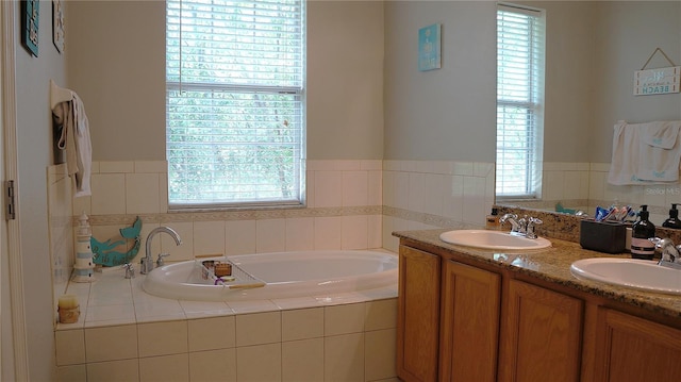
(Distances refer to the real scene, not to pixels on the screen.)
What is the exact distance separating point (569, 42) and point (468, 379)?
1.51 meters

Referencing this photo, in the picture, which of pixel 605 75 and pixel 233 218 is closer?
pixel 605 75

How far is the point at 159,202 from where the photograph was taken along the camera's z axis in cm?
365

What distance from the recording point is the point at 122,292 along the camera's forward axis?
3021 mm

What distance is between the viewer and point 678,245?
2053 mm

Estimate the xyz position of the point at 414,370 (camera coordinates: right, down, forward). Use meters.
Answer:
(0.35, 0.85, 2.71)

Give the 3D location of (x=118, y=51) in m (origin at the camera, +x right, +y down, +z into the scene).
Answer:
(-1.36, -0.85, 3.52)

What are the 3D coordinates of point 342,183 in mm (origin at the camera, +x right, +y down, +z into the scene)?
(11, -53, 4121)

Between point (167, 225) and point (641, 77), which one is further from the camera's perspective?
point (167, 225)

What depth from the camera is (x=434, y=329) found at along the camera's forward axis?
98.9 inches

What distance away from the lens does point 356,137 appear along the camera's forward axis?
4129mm

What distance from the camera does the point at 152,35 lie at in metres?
3.59

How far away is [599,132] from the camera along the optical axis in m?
2.38

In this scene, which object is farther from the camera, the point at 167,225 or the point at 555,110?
the point at 167,225

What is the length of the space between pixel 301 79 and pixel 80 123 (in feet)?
5.44

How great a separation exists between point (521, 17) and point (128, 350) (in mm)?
2402

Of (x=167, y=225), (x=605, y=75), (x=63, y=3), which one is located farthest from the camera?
(x=167, y=225)

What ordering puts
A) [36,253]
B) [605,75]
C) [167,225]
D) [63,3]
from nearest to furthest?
[36,253], [605,75], [63,3], [167,225]

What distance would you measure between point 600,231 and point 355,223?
216 cm

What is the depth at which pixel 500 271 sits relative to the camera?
2131mm

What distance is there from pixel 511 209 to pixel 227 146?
1927 mm

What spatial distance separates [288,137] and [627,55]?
231 centimetres

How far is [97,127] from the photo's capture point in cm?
349
